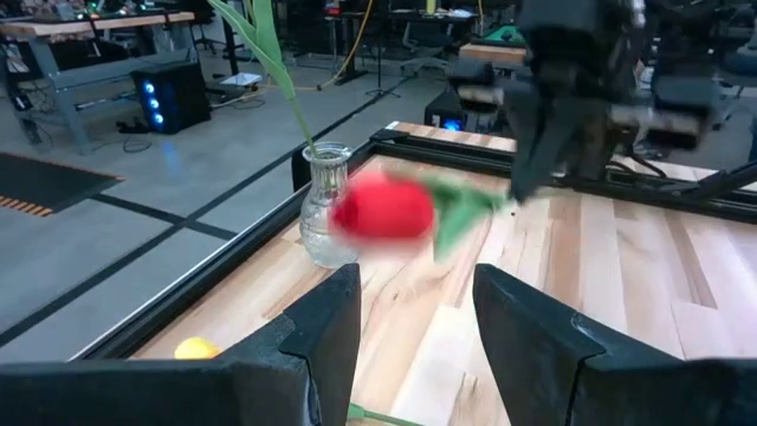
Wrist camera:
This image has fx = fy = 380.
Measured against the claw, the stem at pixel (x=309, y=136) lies left.
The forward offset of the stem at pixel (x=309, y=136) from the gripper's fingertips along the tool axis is 11 inches.
